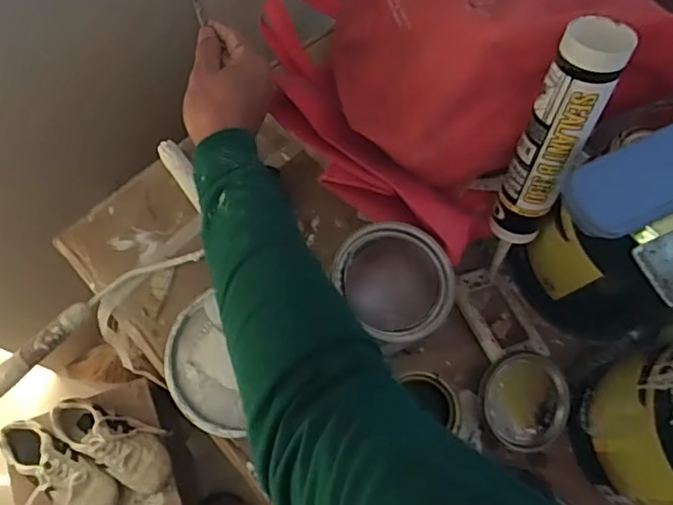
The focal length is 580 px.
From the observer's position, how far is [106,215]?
619 millimetres

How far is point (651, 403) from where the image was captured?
49.6 centimetres

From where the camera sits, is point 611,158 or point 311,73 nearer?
point 611,158

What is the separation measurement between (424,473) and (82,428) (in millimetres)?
979

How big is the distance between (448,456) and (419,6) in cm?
37.8

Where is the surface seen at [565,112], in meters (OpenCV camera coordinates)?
(0.170, -0.106, 0.456)

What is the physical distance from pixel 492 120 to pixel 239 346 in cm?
28.9

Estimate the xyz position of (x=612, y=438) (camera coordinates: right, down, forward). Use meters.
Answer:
(0.237, 0.161, 0.547)

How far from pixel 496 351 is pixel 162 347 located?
0.339 meters

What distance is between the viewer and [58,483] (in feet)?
3.444

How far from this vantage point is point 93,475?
108.4cm

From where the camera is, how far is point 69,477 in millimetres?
1062

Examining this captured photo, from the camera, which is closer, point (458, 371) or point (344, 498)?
point (344, 498)

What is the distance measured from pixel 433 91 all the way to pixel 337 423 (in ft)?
0.949

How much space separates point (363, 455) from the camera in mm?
310

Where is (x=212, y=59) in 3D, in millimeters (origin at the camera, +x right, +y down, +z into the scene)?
(-115, -177, 517)

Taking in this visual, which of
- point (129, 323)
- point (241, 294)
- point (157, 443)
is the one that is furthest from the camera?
point (157, 443)

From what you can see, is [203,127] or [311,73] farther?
[311,73]

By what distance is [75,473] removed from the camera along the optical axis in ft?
3.516

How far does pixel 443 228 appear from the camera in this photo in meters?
0.544

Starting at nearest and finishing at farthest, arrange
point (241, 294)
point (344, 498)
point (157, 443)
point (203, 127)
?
point (344, 498) < point (241, 294) < point (203, 127) < point (157, 443)

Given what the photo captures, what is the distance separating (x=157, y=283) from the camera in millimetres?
605

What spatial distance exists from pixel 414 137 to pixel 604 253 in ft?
0.699
